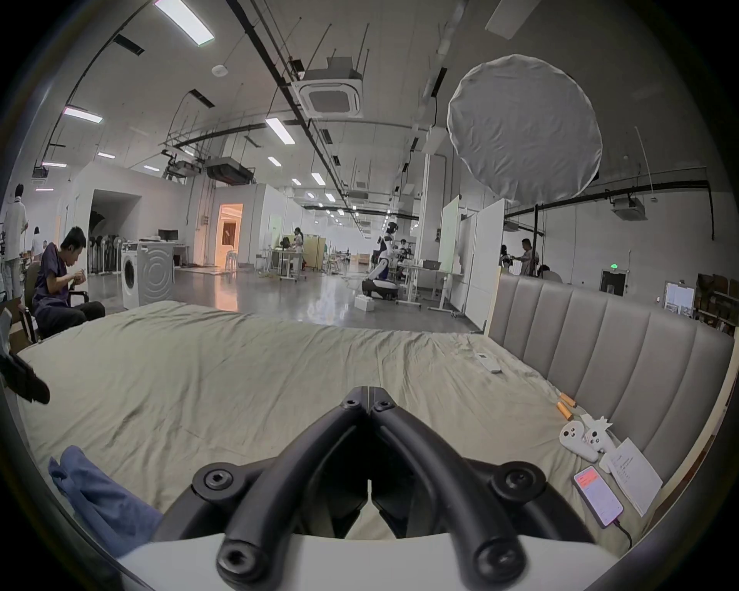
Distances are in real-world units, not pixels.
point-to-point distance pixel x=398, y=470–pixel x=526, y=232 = 9.87 m
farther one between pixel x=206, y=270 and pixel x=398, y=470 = pixel x=206, y=270
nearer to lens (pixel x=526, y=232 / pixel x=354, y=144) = pixel x=354, y=144
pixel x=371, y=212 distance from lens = 7.11 m
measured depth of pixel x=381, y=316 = 3.13 m
